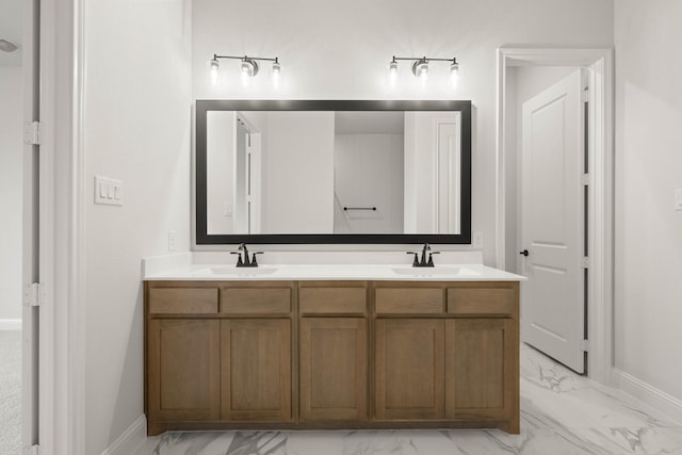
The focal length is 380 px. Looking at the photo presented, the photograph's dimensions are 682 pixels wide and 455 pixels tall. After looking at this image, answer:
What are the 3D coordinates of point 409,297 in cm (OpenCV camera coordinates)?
(37, 37, 204)

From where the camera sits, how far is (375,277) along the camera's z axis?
2051 millimetres

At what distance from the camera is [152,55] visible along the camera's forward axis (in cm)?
209

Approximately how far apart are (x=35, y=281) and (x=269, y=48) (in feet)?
6.41

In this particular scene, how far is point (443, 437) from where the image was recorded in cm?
204

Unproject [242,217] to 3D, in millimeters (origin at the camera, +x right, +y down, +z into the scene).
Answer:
(-671, -65, 2609)

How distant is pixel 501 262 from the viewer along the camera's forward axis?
260cm

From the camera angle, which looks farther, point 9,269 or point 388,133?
point 9,269

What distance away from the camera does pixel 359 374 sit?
6.68 ft

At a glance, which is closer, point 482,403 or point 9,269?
point 482,403

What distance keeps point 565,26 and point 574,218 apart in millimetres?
1365

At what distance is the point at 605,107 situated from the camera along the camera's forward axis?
266cm

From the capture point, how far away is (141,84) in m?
1.98

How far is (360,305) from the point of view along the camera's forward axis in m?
2.04

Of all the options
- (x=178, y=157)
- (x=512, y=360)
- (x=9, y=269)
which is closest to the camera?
(x=512, y=360)

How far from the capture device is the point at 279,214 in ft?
8.52

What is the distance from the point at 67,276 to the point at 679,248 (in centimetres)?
307

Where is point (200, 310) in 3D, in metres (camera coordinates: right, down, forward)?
(-0.74, 0.44, 2.03)

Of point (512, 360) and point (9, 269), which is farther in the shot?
point (9, 269)

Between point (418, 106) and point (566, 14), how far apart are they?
122cm

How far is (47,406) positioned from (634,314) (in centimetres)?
321

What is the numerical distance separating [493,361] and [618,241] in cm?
138

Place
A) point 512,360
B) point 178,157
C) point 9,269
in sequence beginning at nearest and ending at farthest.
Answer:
point 512,360 < point 178,157 < point 9,269
